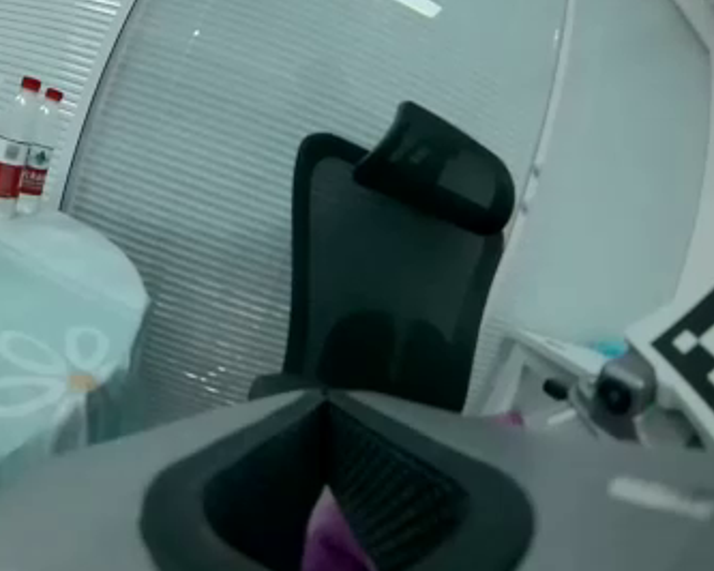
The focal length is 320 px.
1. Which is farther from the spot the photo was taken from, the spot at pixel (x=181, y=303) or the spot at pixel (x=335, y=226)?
spot at pixel (x=181, y=303)
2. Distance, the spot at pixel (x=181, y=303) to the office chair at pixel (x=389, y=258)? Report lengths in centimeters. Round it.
47
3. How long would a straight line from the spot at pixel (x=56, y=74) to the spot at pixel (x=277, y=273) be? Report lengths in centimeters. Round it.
68
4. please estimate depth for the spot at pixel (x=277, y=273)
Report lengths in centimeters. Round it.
70
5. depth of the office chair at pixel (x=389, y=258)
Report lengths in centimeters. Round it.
57
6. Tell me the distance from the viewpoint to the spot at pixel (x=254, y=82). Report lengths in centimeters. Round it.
57
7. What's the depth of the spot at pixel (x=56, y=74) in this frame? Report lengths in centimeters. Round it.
41
